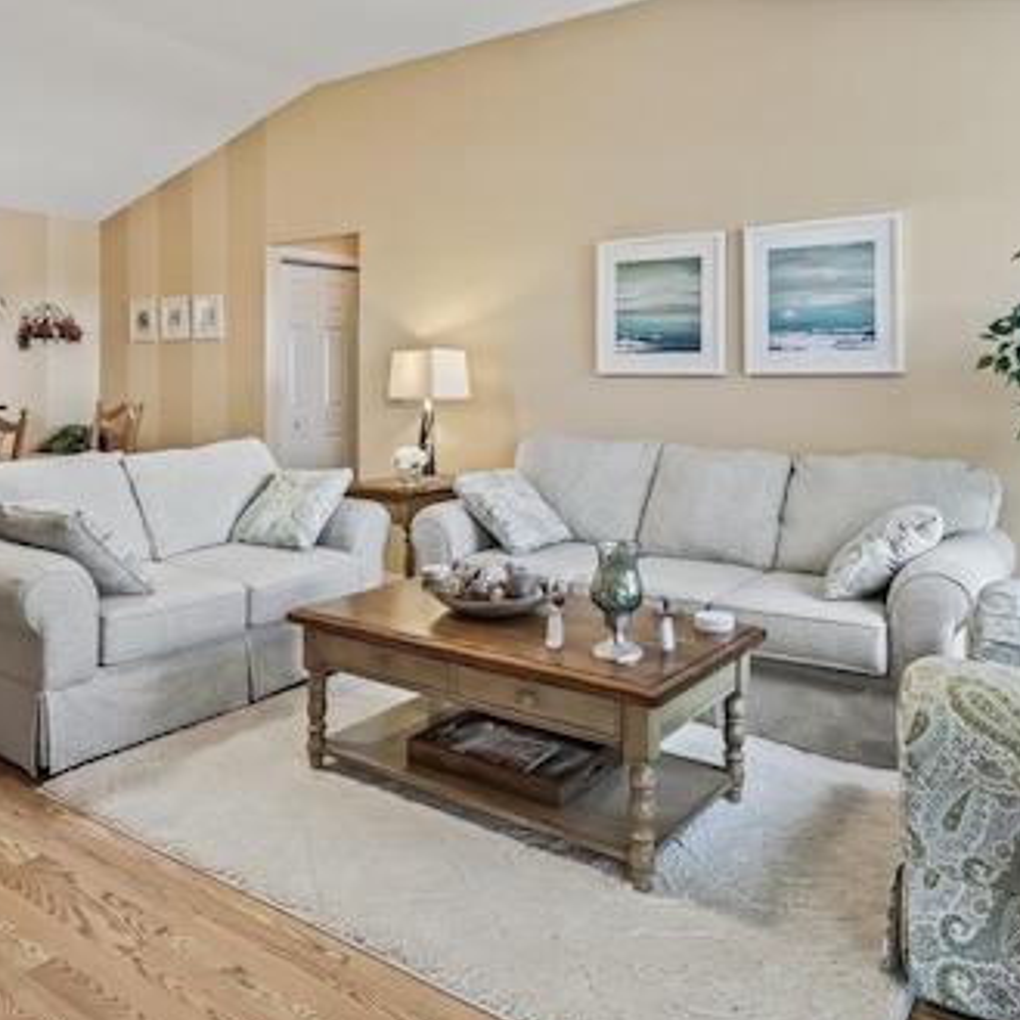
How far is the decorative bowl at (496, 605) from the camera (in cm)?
266.6
